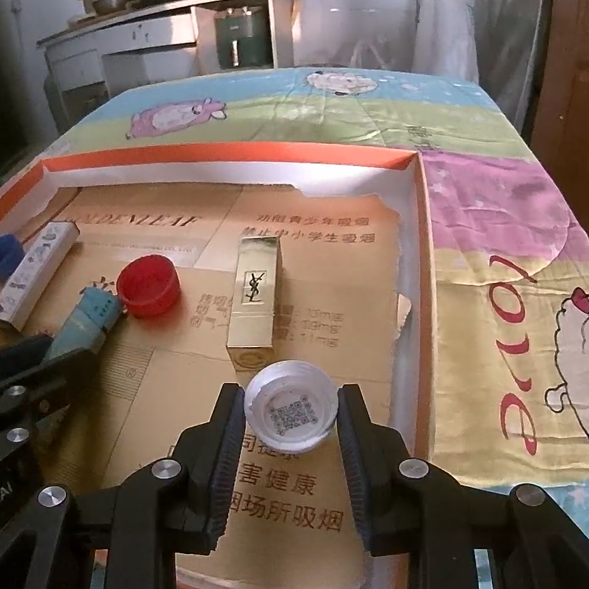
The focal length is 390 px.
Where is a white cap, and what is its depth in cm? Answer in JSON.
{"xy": [292, 401], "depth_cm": 12.8}
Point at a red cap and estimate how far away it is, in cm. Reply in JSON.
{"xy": [149, 288], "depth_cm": 17.6}
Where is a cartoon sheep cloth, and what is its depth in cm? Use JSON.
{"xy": [166, 118], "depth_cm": 37.6}
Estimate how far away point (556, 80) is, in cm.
65.0
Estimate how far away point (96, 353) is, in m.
0.16
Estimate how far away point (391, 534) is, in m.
0.06
